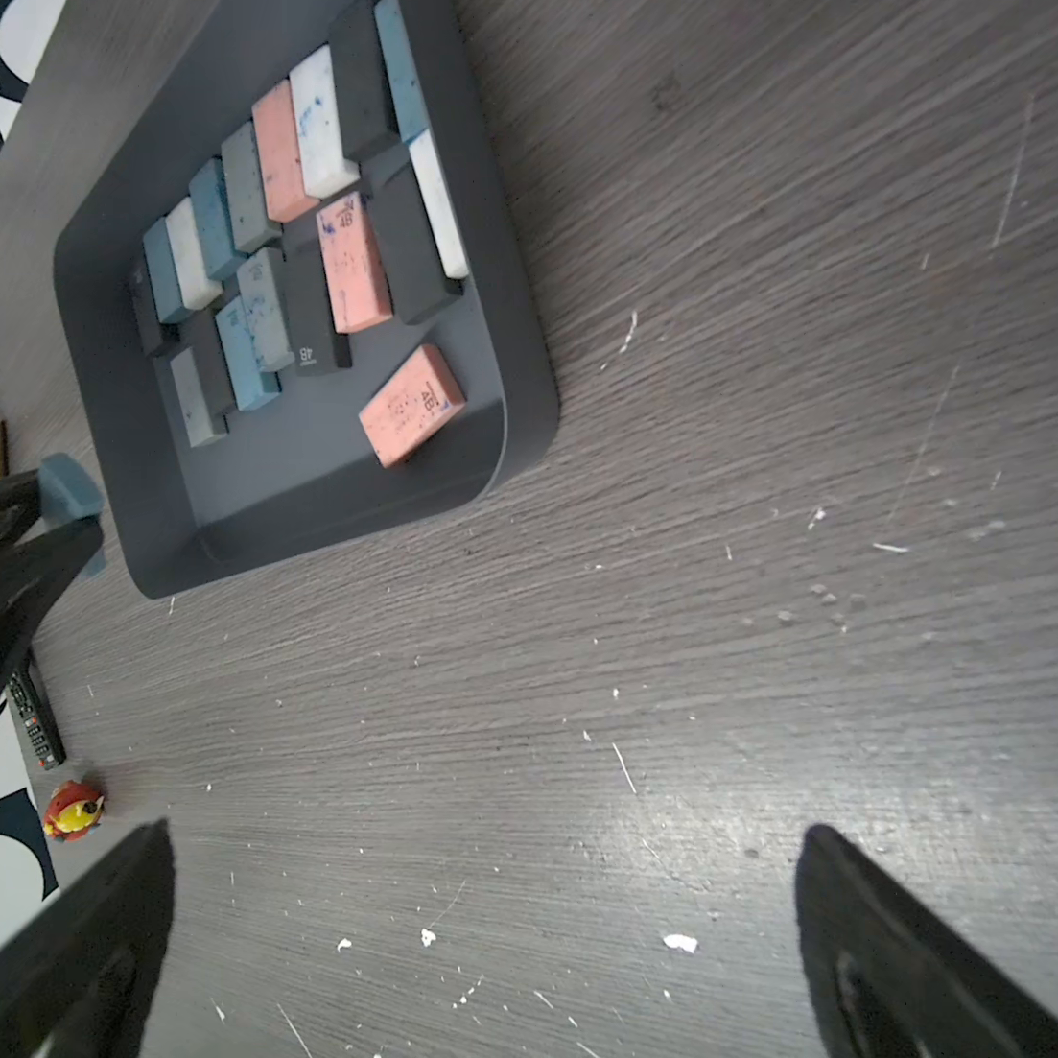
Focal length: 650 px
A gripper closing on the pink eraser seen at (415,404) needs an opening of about 28 mm.
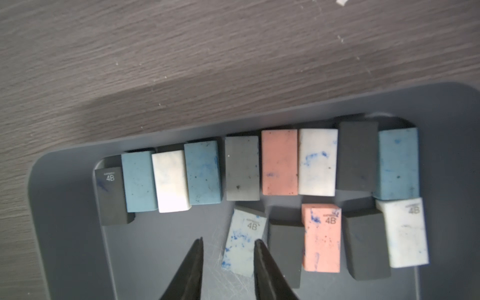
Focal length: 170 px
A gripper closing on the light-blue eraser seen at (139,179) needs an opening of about 25 mm.
